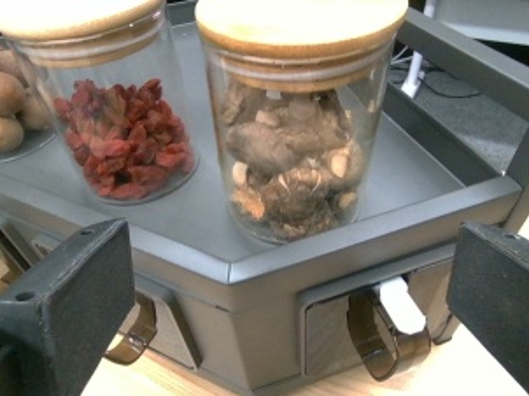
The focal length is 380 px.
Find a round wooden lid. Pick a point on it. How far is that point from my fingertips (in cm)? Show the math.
Where the fingertips would meet: pixel (287, 232), depth: about 11.2 cm
Round wooden lid: pixel (295, 30), depth: about 10.5 cm
Forward = object depth - fingertip depth = 10.5 - 11.2 = -0.7 cm
Right of the fingertips: about 0.2 cm
Down from the fingertips: about -5.6 cm
Straight-line distance = sqrt(forward^2 + right^2 + down^2) = sqrt((-0.7)^2 + 0.2^2 + (-5.6)^2) = 5.6 cm
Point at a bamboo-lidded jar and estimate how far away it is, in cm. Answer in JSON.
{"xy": [296, 53], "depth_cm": 10.3}
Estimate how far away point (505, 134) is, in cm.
143.9
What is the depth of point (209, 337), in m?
0.18
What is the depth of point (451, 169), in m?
0.19
